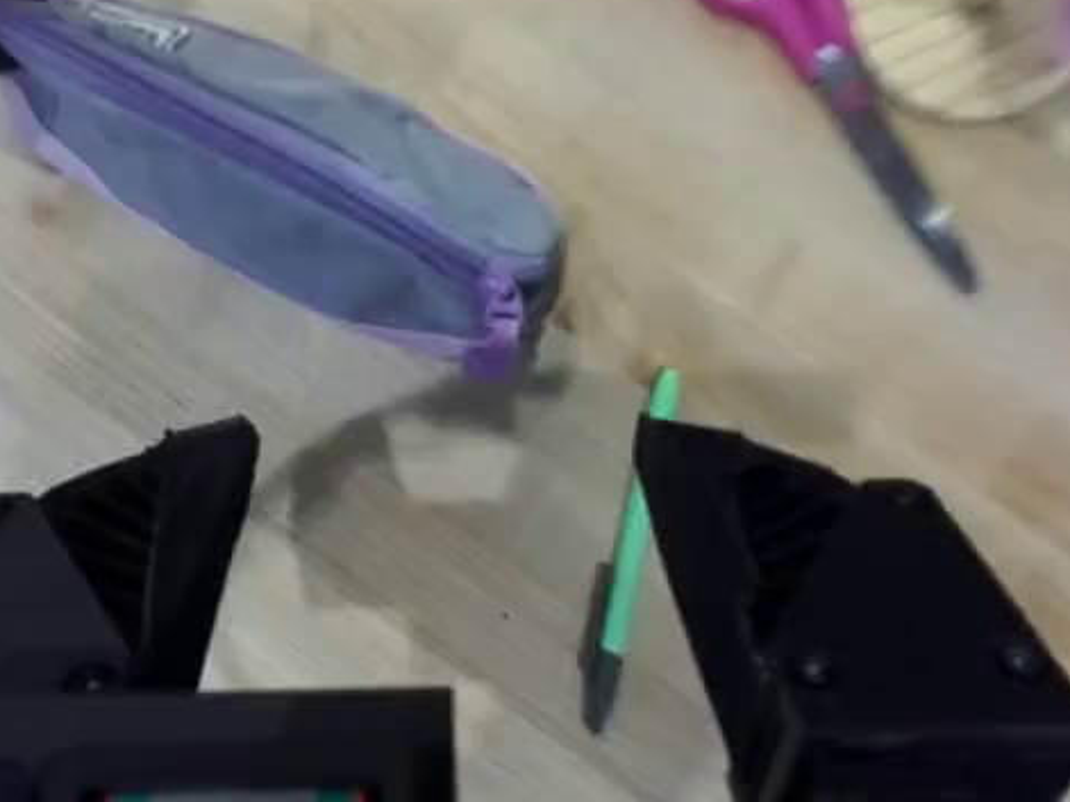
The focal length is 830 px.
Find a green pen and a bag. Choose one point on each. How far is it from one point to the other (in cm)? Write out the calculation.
Green pen: pixel (616, 578), depth: about 32.7 cm
Bag: pixel (282, 164), depth: about 23.8 cm
Offset across the image: about 18.1 cm
Depth offset = 32.7 - 23.8 = 8.9 cm
Total distance = sqrt(offset across the image^2 + depth offset^2) = sqrt(18.1^2 + 8.9^2) = 20.2 cm
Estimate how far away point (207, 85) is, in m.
0.239
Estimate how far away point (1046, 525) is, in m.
0.335
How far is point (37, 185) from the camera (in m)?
0.335
